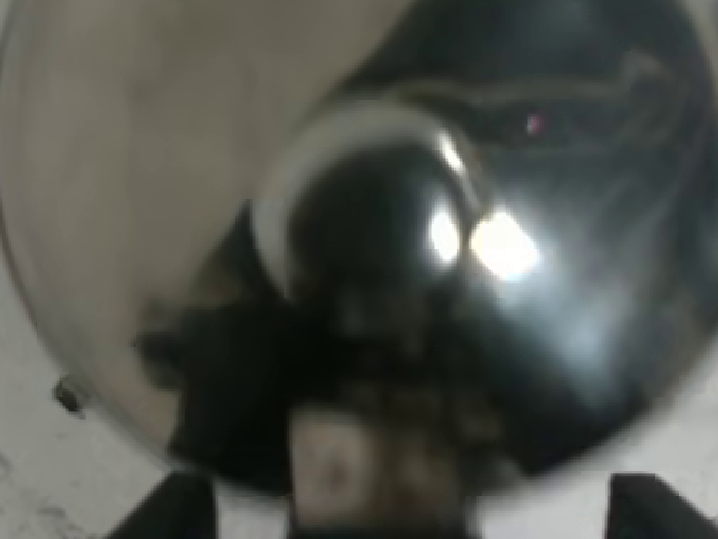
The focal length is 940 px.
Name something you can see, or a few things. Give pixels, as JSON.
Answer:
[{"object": "teapot", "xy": [399, 198]}]

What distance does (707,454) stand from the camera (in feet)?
0.585

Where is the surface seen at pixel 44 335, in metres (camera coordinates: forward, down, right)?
(0.183, 0.013, -0.060)

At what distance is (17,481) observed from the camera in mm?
188

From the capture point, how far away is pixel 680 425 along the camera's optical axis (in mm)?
178

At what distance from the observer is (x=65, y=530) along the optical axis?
0.188 m

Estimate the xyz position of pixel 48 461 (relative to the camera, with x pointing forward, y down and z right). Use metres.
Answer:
(0.187, 0.037, -0.061)

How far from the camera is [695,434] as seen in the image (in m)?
0.178

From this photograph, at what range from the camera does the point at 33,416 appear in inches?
7.31

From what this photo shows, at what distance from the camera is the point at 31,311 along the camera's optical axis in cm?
18.2

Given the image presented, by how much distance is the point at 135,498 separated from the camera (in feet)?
0.611
